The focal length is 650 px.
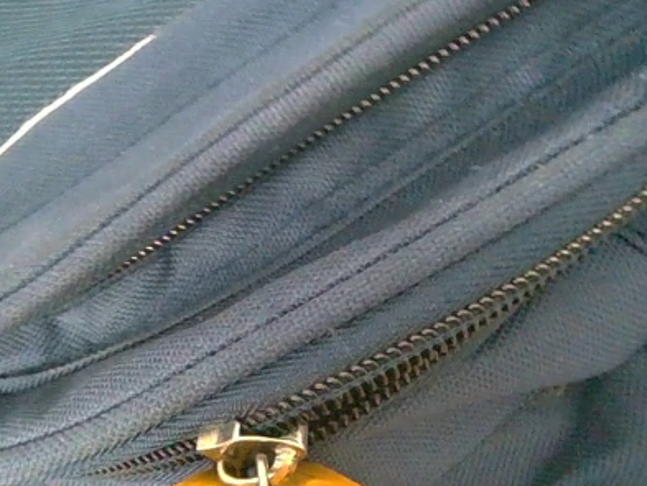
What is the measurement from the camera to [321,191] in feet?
0.37

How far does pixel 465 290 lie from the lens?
4.27 inches

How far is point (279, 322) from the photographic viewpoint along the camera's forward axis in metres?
0.10

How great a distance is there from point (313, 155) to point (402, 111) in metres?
0.02

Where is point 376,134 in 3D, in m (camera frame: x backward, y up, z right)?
(-0.113, 0.018, 0.009)

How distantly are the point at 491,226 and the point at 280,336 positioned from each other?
0.125 ft

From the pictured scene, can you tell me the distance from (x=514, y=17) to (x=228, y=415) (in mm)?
80

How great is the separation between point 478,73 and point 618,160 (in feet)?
0.09

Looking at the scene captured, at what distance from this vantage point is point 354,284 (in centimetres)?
10.5

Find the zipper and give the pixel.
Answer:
[483,317]

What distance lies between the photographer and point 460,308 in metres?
0.11

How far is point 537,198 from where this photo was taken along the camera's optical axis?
0.348 ft

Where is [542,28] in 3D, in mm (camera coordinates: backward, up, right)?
(-111, 35, 36)

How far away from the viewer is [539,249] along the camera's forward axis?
0.356ft

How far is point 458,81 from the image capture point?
111 millimetres
